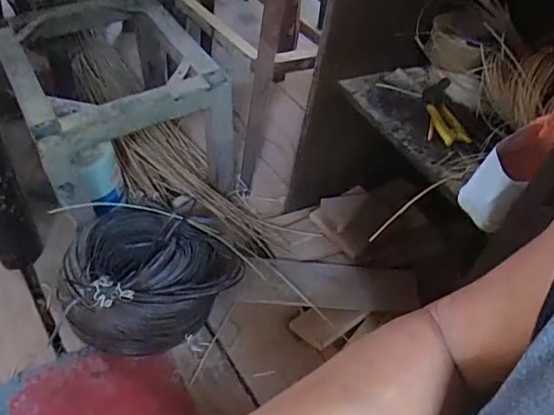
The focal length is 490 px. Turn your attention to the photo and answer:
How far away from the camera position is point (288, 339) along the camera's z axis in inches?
40.80

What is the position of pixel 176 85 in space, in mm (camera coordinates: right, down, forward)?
(-193, -235, 949)

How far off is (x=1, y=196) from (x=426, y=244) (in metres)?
0.876

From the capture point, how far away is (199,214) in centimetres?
104.0

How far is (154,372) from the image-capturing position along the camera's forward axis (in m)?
0.942

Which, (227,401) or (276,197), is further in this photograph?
(276,197)

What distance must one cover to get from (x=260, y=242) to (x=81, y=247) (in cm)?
36.5

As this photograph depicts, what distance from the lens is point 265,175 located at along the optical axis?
1.259 meters

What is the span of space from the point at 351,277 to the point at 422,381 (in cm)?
70.0

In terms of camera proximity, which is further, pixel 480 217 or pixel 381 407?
pixel 480 217

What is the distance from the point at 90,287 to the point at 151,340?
0.503 ft

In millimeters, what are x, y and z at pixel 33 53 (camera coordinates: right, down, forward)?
(-652, -412, 1316)

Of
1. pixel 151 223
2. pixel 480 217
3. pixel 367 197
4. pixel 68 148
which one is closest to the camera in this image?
pixel 480 217

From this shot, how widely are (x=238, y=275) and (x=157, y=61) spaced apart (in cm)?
75.5

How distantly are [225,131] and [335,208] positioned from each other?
29.6 cm

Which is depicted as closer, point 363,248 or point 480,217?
point 480,217

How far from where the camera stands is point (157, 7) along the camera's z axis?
1.155 metres

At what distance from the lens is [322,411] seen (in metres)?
0.317

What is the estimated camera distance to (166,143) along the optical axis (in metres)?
1.273

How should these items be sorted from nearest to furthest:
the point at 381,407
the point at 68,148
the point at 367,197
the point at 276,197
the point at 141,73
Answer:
the point at 381,407, the point at 68,148, the point at 367,197, the point at 276,197, the point at 141,73

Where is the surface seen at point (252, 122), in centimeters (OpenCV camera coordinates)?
(-6.1, -21.0, 122.3)

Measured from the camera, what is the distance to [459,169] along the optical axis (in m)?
0.792

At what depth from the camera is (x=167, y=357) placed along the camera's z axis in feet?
3.133
